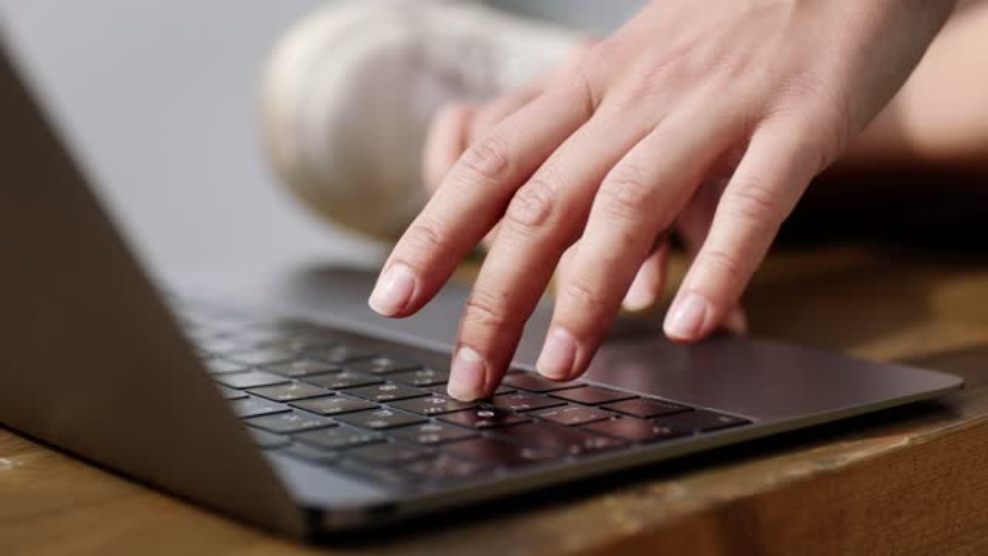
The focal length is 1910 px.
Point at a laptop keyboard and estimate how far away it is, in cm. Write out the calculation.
Position in the image: (411, 406)
Endpoints: (212, 374), (740, 425)
Span in the image = √((740 − 212)² + (425 − 374)²) = 530 px
True span ≈ 18.0 cm
Distance from the camera = focal length × true span ÷ span in the image = 1910 × 18.0 ÷ 530 = 64.9 cm
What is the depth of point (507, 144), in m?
0.74
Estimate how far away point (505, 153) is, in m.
0.74
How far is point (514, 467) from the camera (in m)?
0.58
